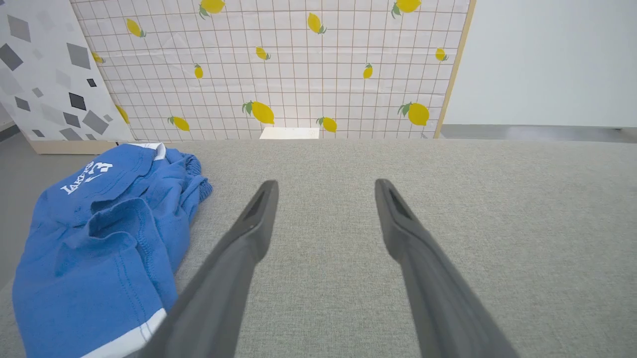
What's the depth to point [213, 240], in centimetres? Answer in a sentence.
Seen from the camera, point [213, 240] lies at a depth of 25.9 centimetres.
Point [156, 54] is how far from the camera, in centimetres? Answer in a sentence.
From the viewpoint of this photo, point [156, 54] is 82.5 centimetres away.
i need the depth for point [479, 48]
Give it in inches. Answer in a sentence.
The depth of point [479, 48] is 35.8 inches.
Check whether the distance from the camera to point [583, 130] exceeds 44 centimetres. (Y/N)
Y
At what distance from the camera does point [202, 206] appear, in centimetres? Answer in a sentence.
The distance from the camera to point [202, 206] is 30.1 centimetres.
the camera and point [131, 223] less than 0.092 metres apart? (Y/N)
N
